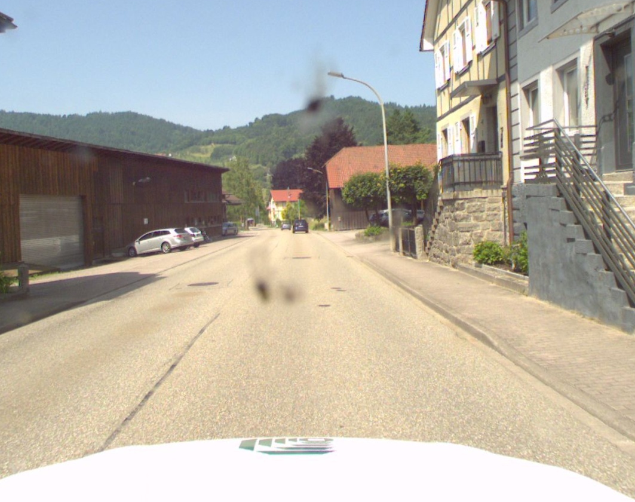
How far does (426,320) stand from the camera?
8.90 meters

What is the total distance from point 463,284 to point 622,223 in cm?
433

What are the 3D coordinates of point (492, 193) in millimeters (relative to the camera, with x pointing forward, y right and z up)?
(14948, 4351, 1451)

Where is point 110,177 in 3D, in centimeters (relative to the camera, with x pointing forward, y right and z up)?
(3731, -1390, 484)

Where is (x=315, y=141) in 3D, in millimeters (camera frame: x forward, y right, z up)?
(74974, -637, 14080)

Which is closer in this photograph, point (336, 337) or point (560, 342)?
point (560, 342)

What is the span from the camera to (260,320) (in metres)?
8.95

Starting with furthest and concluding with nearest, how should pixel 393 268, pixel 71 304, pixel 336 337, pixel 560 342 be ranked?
pixel 393 268 → pixel 71 304 → pixel 336 337 → pixel 560 342

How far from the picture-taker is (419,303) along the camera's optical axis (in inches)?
423

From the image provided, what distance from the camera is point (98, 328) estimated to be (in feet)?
29.2

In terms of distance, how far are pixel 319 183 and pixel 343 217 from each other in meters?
15.6

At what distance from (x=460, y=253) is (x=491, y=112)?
4037mm

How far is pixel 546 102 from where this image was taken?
1208cm

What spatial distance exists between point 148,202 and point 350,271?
1149 inches

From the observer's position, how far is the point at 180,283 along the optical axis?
49.8 ft

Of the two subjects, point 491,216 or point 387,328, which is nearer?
point 387,328

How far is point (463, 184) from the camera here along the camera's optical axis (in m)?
14.9

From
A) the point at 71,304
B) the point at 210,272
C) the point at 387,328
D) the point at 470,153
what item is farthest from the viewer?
the point at 210,272

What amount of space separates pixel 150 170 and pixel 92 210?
8.89 metres

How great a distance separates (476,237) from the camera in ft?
49.1

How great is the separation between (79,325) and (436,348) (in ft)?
18.9

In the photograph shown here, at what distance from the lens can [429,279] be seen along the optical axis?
1328 cm

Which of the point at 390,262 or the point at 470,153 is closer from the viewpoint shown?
the point at 470,153
